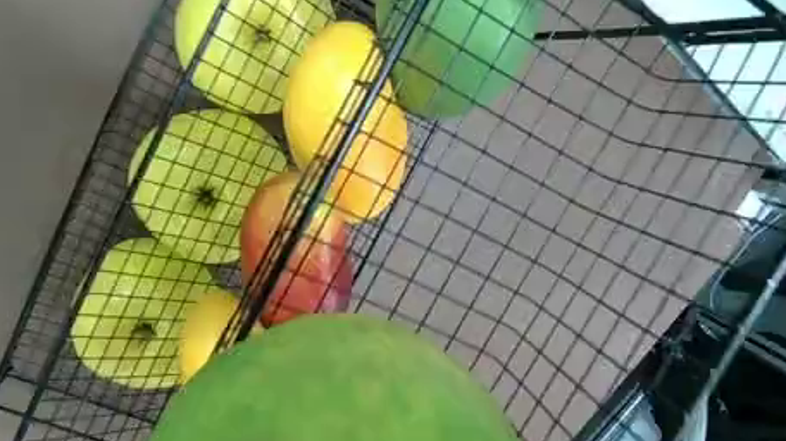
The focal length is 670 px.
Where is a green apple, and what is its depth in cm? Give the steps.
Position in the image: (212, 159)
Edges: (171, 251), (242, 115)
Apparent span = √((242 − 171)² + (251 − 115)²) = 153 px
Physical span ≈ 10.5 cm
Depth = focal length × physical span / apparent span = 670 × 10.5 / 153 = 46.0 cm
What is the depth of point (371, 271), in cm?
59.3
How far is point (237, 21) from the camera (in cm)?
42.0
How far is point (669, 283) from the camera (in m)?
0.66
